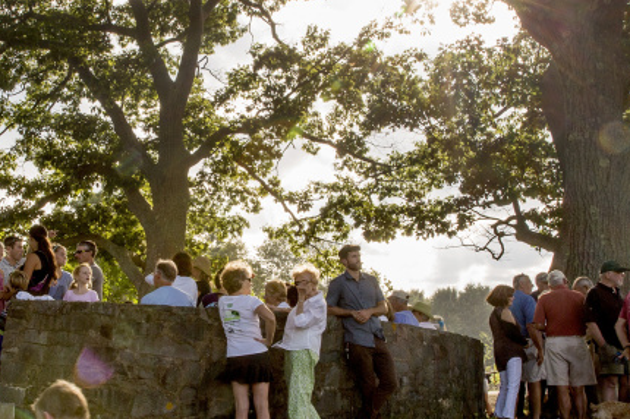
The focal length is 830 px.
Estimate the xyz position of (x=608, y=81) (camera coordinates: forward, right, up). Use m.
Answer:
(13.42, 4.36, 1.91)

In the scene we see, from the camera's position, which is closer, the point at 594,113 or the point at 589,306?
the point at 589,306

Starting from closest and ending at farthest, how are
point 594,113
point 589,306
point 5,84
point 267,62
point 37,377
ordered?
point 37,377
point 589,306
point 594,113
point 5,84
point 267,62

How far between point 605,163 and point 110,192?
42.3ft

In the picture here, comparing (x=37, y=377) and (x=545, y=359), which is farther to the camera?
(x=545, y=359)

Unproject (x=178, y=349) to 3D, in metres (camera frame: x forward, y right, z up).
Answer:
(8.11, -1.38, -1.40)

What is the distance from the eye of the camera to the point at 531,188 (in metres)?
22.2

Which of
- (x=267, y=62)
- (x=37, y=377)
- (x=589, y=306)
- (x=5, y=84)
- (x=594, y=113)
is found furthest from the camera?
(x=267, y=62)

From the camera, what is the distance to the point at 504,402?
1031 centimetres

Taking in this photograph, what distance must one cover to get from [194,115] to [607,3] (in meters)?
11.3

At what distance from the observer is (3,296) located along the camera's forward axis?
28.7 ft

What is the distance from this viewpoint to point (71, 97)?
69.8ft

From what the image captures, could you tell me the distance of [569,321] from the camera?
32.7 feet

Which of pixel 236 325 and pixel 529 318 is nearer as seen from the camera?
pixel 236 325

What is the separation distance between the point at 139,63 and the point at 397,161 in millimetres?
6940

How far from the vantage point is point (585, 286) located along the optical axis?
36.1 ft

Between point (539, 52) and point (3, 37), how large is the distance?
43.0 ft

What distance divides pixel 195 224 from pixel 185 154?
465 cm

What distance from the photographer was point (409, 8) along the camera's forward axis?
1795 cm

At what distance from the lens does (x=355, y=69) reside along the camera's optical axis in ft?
69.5

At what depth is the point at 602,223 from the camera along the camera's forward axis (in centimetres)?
1283

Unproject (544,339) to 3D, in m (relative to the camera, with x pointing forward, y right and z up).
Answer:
(10.12, 2.64, -1.54)

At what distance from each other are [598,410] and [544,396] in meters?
1.55
